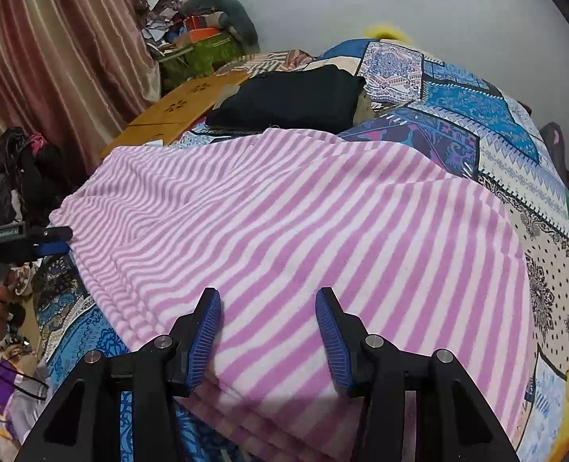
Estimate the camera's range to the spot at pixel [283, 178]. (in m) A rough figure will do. Its depth is about 0.19 m.
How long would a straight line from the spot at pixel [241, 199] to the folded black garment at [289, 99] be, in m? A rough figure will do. Approximately 0.26 m.
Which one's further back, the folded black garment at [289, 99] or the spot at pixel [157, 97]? The spot at pixel [157, 97] sits farther back.
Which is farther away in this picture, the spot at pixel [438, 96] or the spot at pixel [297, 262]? the spot at pixel [438, 96]
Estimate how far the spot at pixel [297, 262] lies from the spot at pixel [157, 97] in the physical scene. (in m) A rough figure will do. About 1.77 m apart.
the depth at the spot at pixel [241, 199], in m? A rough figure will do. Somewhere near 0.19 m.
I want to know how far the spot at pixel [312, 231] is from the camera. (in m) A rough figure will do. 0.16 m or so.
